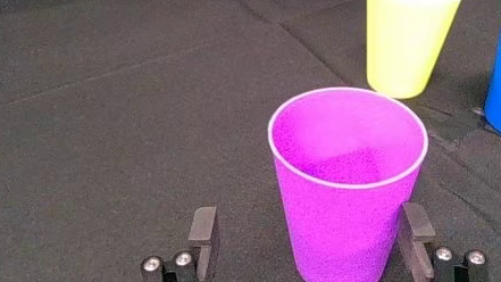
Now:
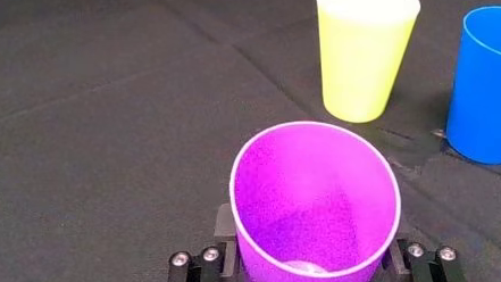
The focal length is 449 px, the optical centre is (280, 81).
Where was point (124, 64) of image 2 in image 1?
[180, 38]
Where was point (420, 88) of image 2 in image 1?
[460, 69]
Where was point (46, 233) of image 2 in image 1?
[119, 181]
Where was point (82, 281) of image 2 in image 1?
[153, 222]
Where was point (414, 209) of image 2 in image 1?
[451, 178]
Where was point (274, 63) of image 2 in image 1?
[319, 41]
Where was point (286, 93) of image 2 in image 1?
[332, 69]
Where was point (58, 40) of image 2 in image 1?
[119, 15]
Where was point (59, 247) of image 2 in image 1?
[132, 193]
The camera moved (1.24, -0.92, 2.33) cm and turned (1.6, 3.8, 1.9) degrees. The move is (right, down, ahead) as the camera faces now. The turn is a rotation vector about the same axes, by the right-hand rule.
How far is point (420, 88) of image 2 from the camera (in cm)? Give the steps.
Match in image 1: (460, 69)
Lens distortion: small
With the camera's turn undone = (460, 69) rotated by (-1.6, -3.8, -1.9) degrees = (426, 76)
Parallax in y = 76 − 88 = -12 px
Pixels from centre = 76 − 81 = -5 px
Depth = (focal length × move down − pixels from centre × move ahead) ÷ parallax = (449 × (-0.92) − (-5) × 2.33) ÷ (-12) = (-413.08 − (-11.65)) ÷ (-12) = -401.43 ÷ (-12) = 33.5 cm
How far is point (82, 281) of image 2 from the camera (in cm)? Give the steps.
Match in image 1: (153, 222)
Lens distortion: small
With the camera's turn undone = (153, 222) rotated by (-1.6, -3.8, -1.9) degrees = (124, 244)
Parallax in x = 124 − 82 = 42 px
Pixels from centre = 124 − 280 = -156 px
Depth = (focal length × move right − pixels from centre × move ahead) ÷ parallax = (449 × 1.24 − (-156) × 2.33) ÷ 42 = (556.76 − (-363.48)) ÷ 42 = 920.24 ÷ 42 = 21.9 cm
